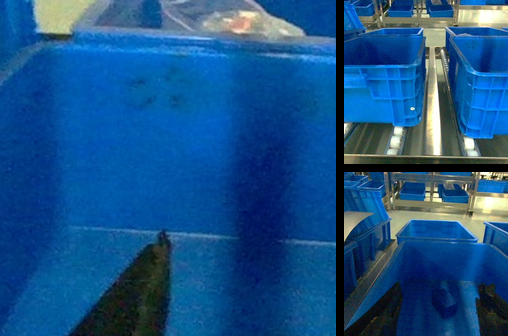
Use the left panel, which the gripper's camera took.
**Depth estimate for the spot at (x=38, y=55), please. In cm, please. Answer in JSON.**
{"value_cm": 47.7}

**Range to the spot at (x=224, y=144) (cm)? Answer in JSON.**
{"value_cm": 50.6}

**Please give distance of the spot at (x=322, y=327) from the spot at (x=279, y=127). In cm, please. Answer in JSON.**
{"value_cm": 14.6}

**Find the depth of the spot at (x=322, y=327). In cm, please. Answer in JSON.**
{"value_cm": 45.2}

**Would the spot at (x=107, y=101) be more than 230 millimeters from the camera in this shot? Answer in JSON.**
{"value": true}

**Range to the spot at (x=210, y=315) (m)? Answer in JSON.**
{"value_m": 0.463}

